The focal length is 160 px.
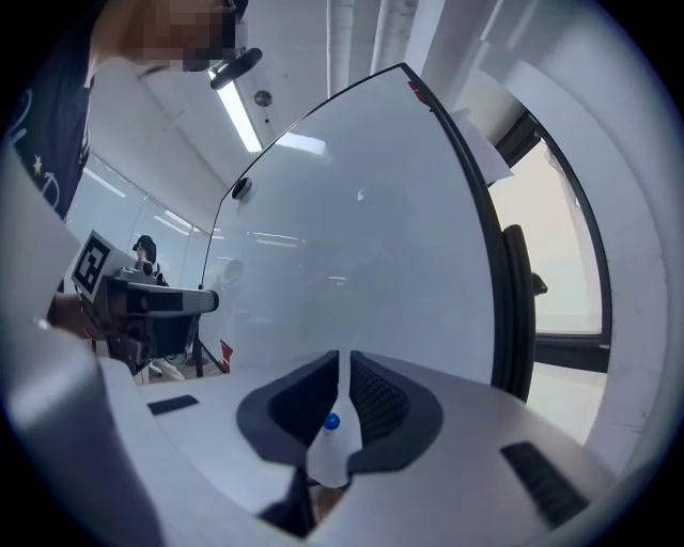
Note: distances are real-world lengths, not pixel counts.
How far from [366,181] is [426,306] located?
0.690 ft

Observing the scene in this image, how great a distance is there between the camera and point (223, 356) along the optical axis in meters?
0.442

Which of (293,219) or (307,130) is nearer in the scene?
(293,219)

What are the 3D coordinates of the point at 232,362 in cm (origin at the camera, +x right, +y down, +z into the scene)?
(-34.3, 27.7, 40.0)

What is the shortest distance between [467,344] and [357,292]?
0.476 feet

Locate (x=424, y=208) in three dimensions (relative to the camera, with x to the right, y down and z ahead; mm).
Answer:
(102, -81, 183)

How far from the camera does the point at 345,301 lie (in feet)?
0.740

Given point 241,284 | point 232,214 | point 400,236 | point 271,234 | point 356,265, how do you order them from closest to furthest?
point 400,236 → point 356,265 → point 271,234 → point 241,284 → point 232,214

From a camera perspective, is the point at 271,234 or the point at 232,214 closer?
the point at 271,234

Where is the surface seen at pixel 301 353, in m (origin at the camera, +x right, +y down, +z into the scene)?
(-0.072, 0.138, 0.255)

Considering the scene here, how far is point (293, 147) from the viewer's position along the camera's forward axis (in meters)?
0.421

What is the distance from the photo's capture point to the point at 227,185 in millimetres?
2786

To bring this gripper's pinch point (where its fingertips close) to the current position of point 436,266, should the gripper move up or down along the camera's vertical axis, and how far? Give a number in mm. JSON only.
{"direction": "up", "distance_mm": 60}

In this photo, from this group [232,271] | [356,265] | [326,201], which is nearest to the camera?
[356,265]

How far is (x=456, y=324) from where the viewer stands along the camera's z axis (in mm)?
144

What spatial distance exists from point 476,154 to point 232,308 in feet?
2.184

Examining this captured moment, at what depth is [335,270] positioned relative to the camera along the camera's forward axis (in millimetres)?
245

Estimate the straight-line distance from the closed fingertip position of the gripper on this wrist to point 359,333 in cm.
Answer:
10.6

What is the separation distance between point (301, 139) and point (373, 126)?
0.269 meters

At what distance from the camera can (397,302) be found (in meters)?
0.185

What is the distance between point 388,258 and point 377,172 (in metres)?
0.146

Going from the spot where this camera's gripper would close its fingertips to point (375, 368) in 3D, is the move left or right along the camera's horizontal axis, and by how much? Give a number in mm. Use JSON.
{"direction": "right", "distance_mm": 25}

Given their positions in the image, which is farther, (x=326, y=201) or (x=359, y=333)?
(x=326, y=201)

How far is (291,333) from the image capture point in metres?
0.277

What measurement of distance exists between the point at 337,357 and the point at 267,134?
119.45 inches

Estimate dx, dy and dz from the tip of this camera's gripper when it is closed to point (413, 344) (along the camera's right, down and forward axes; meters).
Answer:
(0.085, 0.028, 0.059)

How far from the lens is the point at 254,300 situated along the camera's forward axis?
14.57 inches
